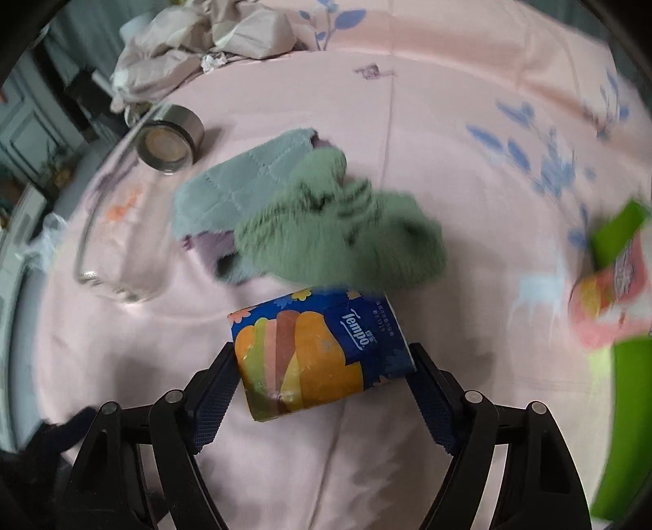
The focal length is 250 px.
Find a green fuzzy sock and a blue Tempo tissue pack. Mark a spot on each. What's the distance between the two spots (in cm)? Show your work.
Green fuzzy sock: at (342, 240), depth ~ 10.1 cm
Blue Tempo tissue pack: at (322, 350), depth ~ 9.8 cm
Offset across the image ~ 4.5 cm
Depth offset = 10.1 - 9.8 = 0.3 cm
Straight-line distance = sqrt(offset across the image**2 + depth offset**2) = sqrt(4.5**2 + 0.3**2) = 4.5 cm
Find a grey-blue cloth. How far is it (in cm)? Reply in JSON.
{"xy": [227, 183], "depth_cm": 15.5}
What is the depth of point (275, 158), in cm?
16.0
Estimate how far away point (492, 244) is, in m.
0.139
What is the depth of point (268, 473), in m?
0.103
